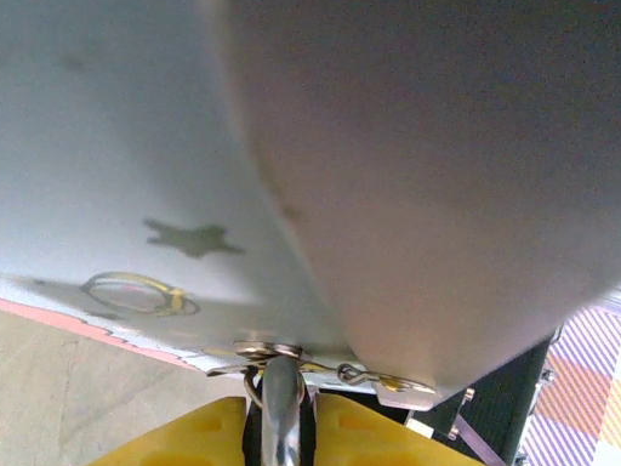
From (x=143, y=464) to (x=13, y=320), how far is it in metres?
0.09

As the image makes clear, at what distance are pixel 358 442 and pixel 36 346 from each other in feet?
0.36

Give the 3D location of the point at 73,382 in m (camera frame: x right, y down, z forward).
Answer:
(-0.082, 0.052, 0.156)

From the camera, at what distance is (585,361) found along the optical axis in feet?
4.08

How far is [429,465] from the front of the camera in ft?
0.21

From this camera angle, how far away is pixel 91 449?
0.18m

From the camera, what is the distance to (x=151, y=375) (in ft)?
0.67

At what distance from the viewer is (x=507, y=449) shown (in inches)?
19.04

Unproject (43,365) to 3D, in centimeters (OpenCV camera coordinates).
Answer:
(-8.3, 4.1, 14.0)

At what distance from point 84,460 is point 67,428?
0.03 m

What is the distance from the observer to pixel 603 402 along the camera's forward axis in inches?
46.14

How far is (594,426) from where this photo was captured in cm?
113.7

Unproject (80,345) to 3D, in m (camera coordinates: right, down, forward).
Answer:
(-0.077, 0.038, 0.153)

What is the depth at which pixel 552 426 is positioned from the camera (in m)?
1.14

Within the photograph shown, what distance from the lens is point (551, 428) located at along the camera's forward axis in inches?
44.80
